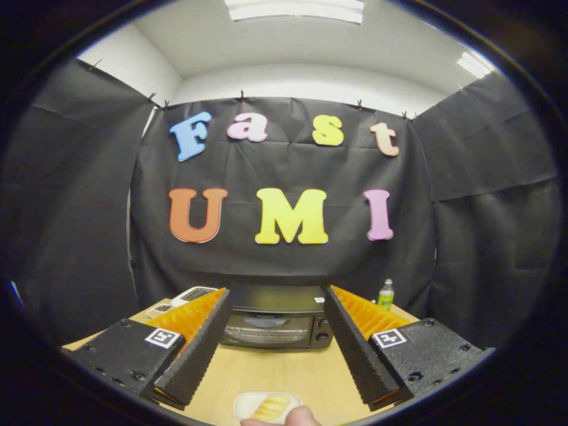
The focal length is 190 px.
### how far the surface at (328, 232) from the toaster oven @ (276, 322)
(in inches) Just the number.
23.3

### What is the depth separation between the toaster oven @ (276, 322) and the small green bottle @ (385, 293), the farther of the two? (in inches) Just the number.
6.7

### What's the camera depth reading for the surface at (319, 293)? (in inches) Just the number.
22.7

### What's the depth to the surface at (365, 118)? (in inches) Just the number.
42.0

### Between the surface at (388, 184) and the small green bottle @ (385, 293), how far is it? (in inches) Just the number.
26.6

### Please determine how far apart the surface at (254, 107) and the surface at (365, 118) are. (in inches) Just the number.
29.8

### I want to know how far the surface at (276, 209) is from the camera. (in inches) Just the number.
36.2

### Could you tell me how far apart the surface at (411, 273) and the surface at (276, 209) really are? (in inches) Just the number.
33.8

